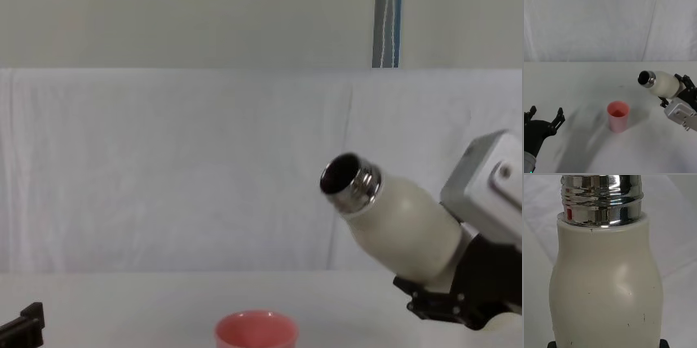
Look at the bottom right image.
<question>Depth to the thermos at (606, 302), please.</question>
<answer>4.9 in.</answer>
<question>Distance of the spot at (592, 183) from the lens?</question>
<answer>4.5 in.</answer>
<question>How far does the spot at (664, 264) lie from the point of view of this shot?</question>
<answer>21.0 in.</answer>
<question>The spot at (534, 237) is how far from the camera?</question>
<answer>21.1 in.</answer>
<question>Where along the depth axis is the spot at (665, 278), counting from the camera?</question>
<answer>21.1 in.</answer>
